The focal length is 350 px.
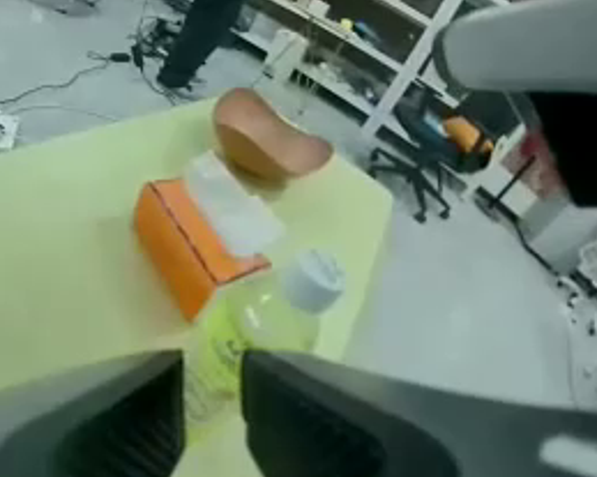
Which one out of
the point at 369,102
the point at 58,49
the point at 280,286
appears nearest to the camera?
the point at 280,286

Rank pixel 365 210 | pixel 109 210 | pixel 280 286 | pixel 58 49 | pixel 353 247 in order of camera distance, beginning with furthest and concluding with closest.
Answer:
pixel 58 49 → pixel 365 210 → pixel 353 247 → pixel 109 210 → pixel 280 286

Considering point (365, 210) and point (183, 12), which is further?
point (183, 12)

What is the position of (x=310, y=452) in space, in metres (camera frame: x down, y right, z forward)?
(0.057, 0.005, 0.089)

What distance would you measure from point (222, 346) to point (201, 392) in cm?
4.6

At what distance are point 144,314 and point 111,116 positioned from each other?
3.938 feet

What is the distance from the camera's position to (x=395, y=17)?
2.773m

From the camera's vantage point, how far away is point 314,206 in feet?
2.150

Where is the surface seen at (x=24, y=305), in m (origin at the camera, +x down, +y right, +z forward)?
(0.071, -0.240, 0.252)

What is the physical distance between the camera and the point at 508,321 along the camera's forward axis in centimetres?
182.9

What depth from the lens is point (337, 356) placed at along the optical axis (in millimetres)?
437

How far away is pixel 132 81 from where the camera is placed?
1.471m

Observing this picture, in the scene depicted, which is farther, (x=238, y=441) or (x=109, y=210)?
(x=109, y=210)

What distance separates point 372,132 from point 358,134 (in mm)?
235

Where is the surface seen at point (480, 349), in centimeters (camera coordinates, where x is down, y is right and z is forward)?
(48.7, 79.6, 149.9)

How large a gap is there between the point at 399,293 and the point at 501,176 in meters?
2.534

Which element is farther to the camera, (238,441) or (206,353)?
(238,441)

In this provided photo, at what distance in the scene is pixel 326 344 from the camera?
1.447ft

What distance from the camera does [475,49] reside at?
97mm

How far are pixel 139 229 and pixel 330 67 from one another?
3.005m

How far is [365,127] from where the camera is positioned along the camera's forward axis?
281.2 centimetres

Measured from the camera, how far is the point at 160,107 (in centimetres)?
143.7

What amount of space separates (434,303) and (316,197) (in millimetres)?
1081
